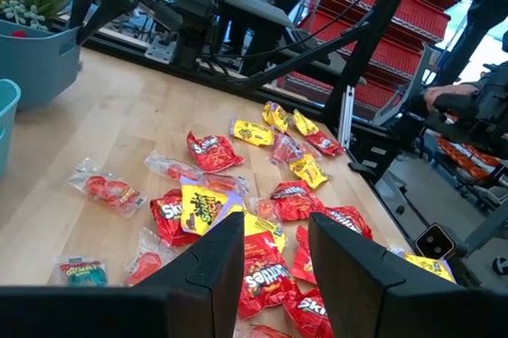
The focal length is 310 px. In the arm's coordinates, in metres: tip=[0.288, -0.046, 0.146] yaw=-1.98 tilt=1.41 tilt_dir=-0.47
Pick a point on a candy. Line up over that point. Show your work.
Candy: pixel (204, 207)
Going straight down, the gripper lands: below the image
Gap right in the image ≈ -0.018 m
Gap up in the image ≈ 0.171 m
Image right, in the arm's axes = (cos(yaw), sin(yaw)) = (cos(-1.98), sin(-1.98)) = (-0.398, -0.917)
Image up, in the arm's axes = (-sin(yaw), cos(yaw)) = (0.917, -0.398)
Move = gap right * image right + gap up * image up = -0.018 * (-0.398, -0.917) + 0.171 * (0.917, -0.398) = (0.164, -0.052) m
New position = tip + move = (0.288, -0.046) + (0.164, -0.052) = (0.452, -0.098) m
Length of the move = sqrt(0.164^2 + (-0.052)^2) = 0.172 m
Lined up before the move (within 0.02 m)? 0.172 >= 0.02, so no
